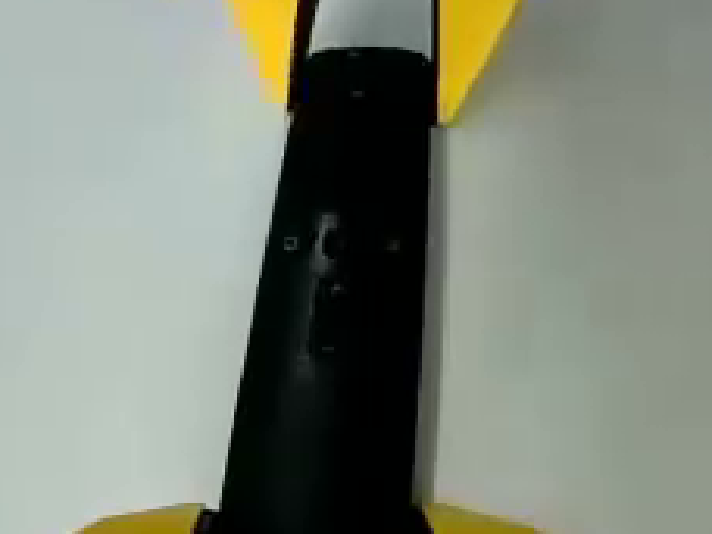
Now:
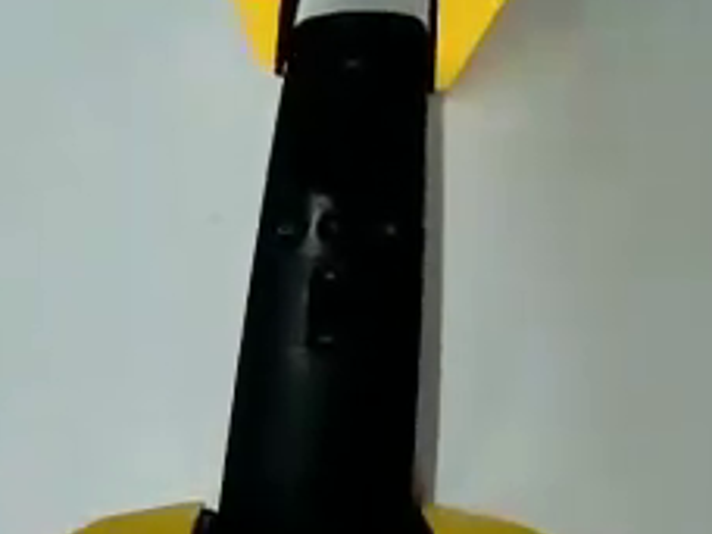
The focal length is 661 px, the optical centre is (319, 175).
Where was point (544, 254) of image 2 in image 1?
out of view
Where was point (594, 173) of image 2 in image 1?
[12, 191]
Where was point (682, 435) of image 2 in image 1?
out of view
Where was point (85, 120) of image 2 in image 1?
out of view
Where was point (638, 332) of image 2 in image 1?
out of view
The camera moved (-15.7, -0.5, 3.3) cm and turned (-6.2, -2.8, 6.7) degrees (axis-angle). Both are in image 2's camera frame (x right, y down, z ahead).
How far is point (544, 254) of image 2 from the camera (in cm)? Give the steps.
Same point in image 1: out of view, so can't triangulate
Estimated depth ≈ 15.2 cm
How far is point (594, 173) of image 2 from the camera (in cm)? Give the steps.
Same point in image 1: (12, 191)
Lens distortion: too large to triangulate
Estimated depth ≈ 16.0 cm
